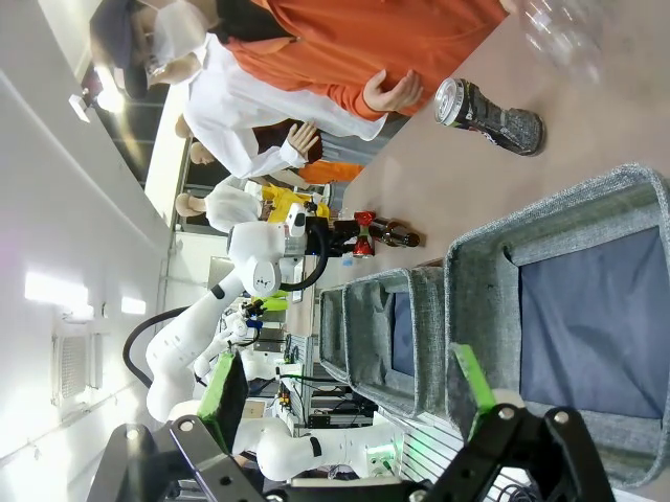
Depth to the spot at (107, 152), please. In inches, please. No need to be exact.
108 in.

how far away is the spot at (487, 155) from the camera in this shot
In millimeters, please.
508 mm.

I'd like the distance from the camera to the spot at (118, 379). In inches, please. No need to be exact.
133 in.

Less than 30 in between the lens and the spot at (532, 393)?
Yes.

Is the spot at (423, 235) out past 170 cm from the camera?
No.

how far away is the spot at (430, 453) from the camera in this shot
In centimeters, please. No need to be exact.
82 cm.

